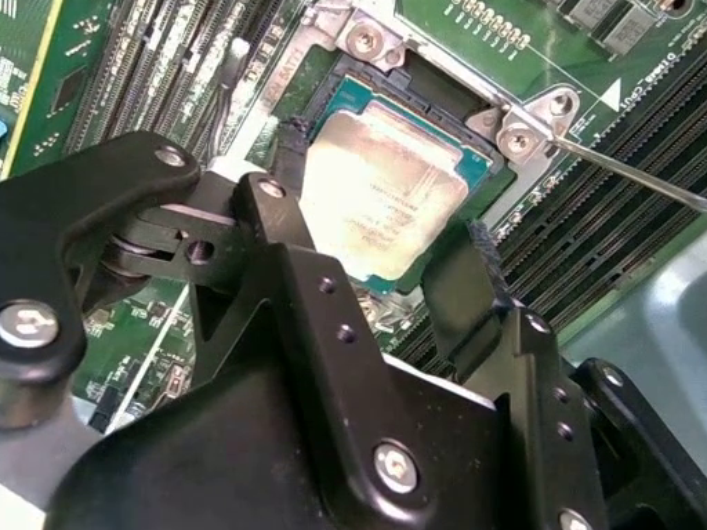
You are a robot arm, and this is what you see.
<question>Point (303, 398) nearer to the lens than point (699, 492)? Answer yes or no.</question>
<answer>Yes.</answer>
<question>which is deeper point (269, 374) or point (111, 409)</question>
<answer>Point (111, 409), I'd say.</answer>
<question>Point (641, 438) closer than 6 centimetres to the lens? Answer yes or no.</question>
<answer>No.</answer>
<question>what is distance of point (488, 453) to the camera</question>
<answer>The depth is 8.4 centimetres.</answer>
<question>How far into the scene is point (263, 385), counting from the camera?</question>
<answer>It's 7.3 centimetres away.</answer>
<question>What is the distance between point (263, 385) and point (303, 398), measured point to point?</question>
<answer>Around 0.6 centimetres, point to point.</answer>
